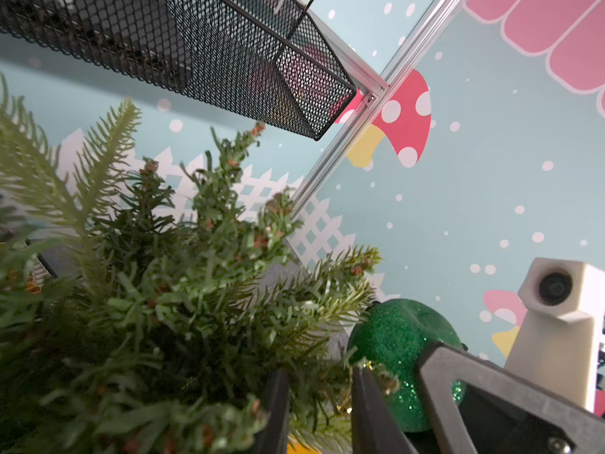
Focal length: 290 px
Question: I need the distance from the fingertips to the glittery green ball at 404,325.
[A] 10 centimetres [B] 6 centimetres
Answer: [B]

